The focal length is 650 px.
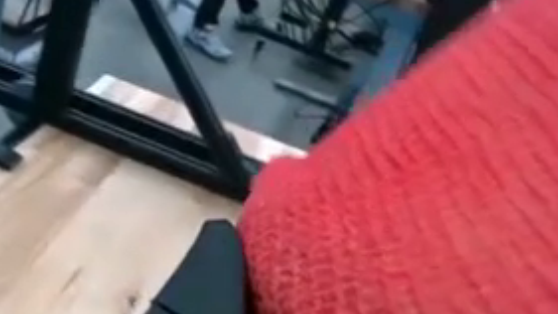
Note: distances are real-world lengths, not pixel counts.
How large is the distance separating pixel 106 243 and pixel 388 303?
1.646 ft

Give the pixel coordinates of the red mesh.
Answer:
(537, 191)

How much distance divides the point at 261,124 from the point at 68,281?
2219mm

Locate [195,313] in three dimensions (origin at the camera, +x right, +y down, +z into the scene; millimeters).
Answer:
(-9, 17, 70)

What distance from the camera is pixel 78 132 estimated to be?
68.1cm

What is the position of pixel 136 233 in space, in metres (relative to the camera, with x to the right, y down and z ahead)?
(-0.131, 0.069, 0.571)

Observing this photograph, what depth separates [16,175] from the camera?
0.580m

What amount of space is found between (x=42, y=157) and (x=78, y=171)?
40 millimetres

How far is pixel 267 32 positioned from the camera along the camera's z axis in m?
3.495

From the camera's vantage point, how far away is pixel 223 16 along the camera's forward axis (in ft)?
11.722

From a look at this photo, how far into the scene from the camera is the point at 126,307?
488mm

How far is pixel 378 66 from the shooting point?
7.358 ft

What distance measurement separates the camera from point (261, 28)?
3.516 meters

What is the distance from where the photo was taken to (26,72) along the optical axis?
707 mm
